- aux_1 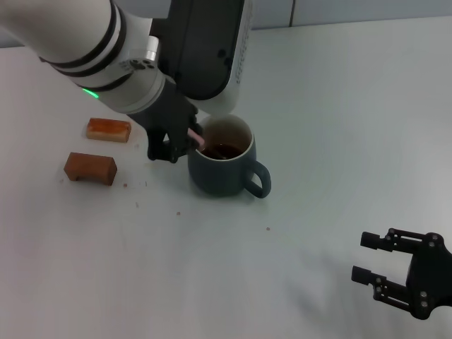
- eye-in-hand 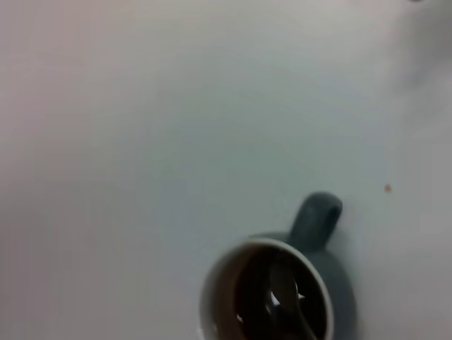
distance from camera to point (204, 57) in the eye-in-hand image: 38 cm
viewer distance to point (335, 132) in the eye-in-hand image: 33 cm
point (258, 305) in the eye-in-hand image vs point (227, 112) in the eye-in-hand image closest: point (258, 305) in the eye-in-hand image
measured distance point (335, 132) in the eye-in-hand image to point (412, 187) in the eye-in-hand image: 7 cm
